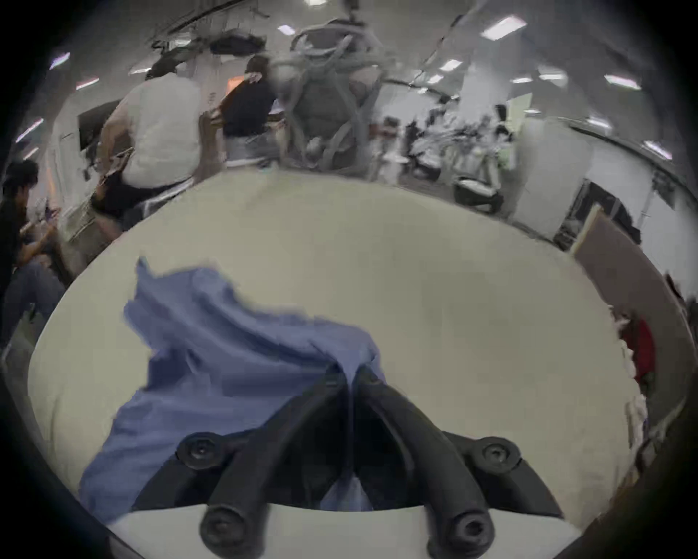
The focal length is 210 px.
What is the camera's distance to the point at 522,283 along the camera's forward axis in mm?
446

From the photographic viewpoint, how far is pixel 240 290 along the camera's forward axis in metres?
0.297

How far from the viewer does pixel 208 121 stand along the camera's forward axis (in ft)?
3.842

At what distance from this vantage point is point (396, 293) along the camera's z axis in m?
0.347

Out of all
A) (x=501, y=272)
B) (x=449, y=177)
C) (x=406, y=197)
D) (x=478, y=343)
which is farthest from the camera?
(x=449, y=177)

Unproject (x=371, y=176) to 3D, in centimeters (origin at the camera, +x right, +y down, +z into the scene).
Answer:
(12.3, -58.7, 107.4)

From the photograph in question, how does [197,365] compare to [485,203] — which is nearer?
[197,365]

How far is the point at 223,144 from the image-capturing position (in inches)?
38.01

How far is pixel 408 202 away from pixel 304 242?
47.1 cm

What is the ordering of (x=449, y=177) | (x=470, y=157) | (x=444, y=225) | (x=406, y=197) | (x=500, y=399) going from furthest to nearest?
(x=449, y=177), (x=470, y=157), (x=406, y=197), (x=444, y=225), (x=500, y=399)

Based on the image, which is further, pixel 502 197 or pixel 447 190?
pixel 447 190

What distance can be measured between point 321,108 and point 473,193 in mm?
2345

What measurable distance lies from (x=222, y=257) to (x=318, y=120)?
776 millimetres

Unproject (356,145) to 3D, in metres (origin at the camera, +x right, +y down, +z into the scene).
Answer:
(0.030, -0.626, 0.835)

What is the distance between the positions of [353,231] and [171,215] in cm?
55.4

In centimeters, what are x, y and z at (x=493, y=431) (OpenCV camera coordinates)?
(19.2, 20.0, 18.2)

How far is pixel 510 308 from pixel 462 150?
3.529 meters

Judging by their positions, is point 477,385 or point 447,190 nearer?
point 477,385

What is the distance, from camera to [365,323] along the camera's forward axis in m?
0.291

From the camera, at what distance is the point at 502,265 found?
1.618 feet

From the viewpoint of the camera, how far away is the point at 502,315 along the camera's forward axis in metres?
0.344

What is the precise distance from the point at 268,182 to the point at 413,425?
802 millimetres

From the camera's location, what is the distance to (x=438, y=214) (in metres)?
0.666
